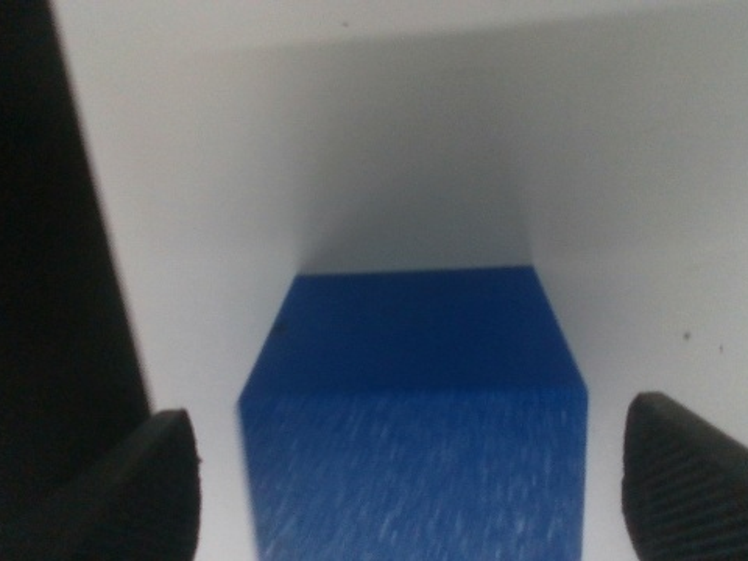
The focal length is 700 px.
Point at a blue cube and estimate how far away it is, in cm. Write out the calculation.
Pixel: (415, 396)
Edge pixels: (240, 413), (585, 413)
Size in the image = 585 - 240 = 345 px
Actual size ≈ 4.7 cm
Depth = focal length · actual size / size in the image = 700 · 4.7 / 345 = 9.5 cm
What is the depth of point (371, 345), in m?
0.11
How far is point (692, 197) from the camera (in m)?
0.13
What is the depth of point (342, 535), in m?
0.10
